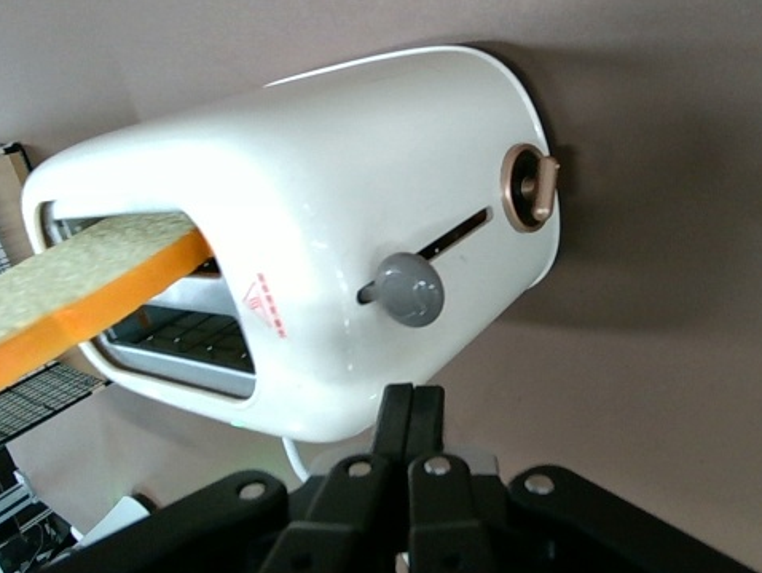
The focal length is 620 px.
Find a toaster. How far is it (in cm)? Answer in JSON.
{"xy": [369, 200], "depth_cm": 20.4}
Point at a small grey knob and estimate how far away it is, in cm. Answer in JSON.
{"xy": [408, 289], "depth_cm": 18.8}
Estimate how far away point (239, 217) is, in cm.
19.6
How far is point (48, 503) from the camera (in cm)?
122.8
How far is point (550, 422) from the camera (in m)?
0.374
